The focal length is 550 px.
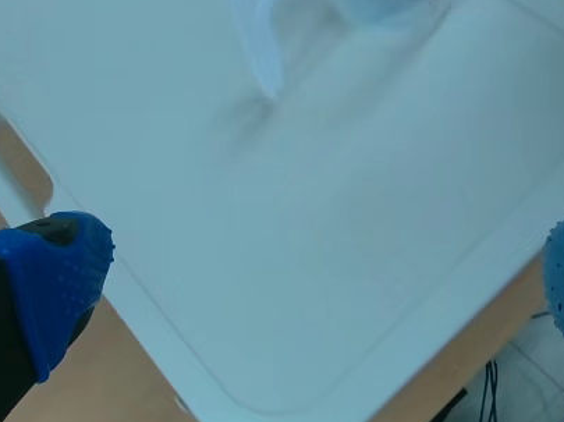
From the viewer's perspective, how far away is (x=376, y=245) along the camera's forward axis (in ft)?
0.918

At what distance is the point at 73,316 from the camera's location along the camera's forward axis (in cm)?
10.1

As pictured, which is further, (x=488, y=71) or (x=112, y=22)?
(x=112, y=22)

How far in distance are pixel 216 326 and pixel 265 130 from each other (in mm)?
114

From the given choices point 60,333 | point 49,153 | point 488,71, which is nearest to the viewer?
point 60,333

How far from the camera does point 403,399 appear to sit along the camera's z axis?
1.530 ft

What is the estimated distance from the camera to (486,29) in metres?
0.293

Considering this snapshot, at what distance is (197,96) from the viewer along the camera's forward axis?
336 millimetres

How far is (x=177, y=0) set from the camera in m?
0.360

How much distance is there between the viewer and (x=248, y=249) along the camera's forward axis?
11.75 inches

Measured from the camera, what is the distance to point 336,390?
0.872 ft

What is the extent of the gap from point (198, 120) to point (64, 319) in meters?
0.243

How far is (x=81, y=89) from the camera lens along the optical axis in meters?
0.363

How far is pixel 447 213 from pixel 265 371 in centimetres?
12.1

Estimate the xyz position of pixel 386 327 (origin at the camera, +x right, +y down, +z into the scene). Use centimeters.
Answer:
(5.1, 5.7, 26.7)

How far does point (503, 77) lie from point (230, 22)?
16.5 centimetres

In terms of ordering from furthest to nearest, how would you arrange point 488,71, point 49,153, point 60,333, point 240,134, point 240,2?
point 49,153, point 240,134, point 488,71, point 240,2, point 60,333

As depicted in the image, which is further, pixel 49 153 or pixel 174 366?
pixel 49 153

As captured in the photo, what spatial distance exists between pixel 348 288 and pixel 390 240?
3.3 centimetres

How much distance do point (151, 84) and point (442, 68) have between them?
0.177 meters

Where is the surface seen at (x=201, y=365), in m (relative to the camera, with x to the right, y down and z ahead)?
(-0.043, 0.081, 0.286)

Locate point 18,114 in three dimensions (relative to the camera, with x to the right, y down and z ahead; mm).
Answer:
(-180, -66, 373)

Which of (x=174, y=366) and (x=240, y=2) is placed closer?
(x=240, y=2)
